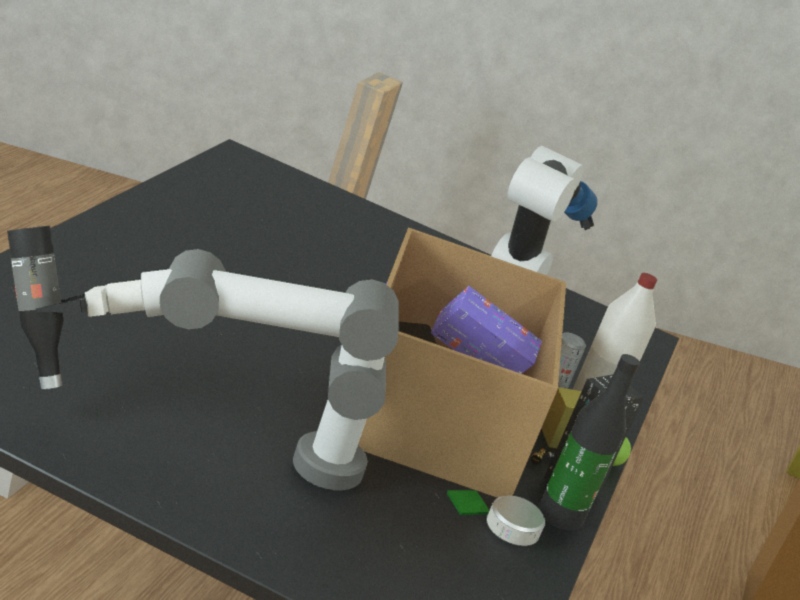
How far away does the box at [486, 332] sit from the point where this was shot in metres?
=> About 2.19 m
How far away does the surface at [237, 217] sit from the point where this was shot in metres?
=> About 2.66 m
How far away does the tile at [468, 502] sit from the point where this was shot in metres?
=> About 2.01 m
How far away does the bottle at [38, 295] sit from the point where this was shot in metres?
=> About 1.82 m
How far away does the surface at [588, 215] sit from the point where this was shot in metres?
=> About 2.86 m
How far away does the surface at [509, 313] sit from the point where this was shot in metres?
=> About 2.35 m
